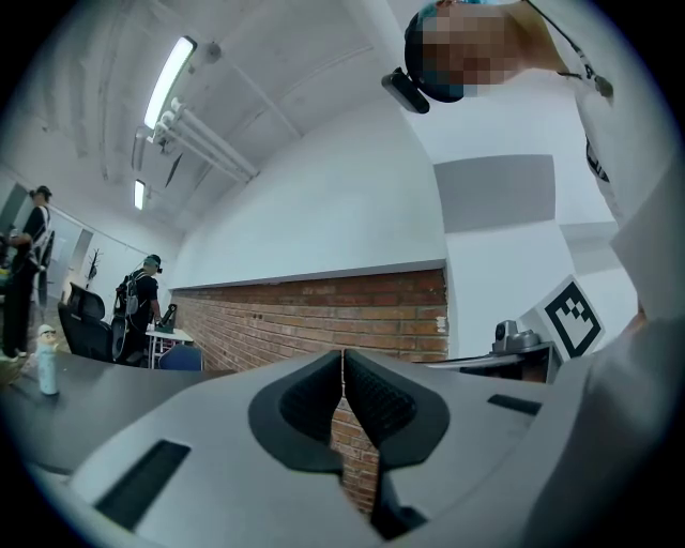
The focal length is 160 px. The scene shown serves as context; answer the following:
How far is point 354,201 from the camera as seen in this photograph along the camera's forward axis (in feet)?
2.550

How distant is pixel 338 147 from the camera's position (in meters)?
1.060

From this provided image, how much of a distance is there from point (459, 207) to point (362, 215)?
0.413 meters

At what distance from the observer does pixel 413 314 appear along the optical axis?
24.29 inches

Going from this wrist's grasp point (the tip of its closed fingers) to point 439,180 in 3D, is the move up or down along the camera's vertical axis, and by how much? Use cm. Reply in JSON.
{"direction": "up", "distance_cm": 32.1}

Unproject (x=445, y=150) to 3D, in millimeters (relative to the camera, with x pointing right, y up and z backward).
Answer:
(315, 368, -374)

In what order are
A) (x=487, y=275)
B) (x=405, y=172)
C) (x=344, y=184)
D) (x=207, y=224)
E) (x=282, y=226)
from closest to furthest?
(x=487, y=275), (x=405, y=172), (x=344, y=184), (x=282, y=226), (x=207, y=224)

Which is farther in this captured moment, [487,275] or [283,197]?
[283,197]

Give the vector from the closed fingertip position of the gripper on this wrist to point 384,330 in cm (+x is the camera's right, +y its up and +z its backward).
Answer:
(17.4, -19.5, -54.2)

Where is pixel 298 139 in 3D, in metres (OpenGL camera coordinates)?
(-0.507, 1.540, -1.554)

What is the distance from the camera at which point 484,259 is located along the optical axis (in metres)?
0.384

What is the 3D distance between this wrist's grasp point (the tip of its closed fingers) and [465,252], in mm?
491

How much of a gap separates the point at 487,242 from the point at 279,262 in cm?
94.0

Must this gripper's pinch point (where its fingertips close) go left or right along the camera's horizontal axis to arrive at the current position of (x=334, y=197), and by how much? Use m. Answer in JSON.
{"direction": "left", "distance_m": 0.048}

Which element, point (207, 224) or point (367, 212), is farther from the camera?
point (207, 224)

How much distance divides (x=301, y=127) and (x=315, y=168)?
0.990 meters

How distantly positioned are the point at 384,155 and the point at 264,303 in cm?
121.5

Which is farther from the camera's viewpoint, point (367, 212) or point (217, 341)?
point (217, 341)

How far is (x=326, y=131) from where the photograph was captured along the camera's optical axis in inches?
50.71

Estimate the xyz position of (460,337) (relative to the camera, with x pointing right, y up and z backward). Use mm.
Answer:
(318, -177, -359)

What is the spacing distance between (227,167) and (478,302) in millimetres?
2496

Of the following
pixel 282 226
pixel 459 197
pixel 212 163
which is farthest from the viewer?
pixel 212 163

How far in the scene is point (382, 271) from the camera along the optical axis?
2.131ft

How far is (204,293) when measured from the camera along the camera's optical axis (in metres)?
1.707

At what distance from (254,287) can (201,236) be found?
2.107m

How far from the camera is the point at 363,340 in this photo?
2.220ft

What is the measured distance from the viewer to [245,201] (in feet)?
5.142
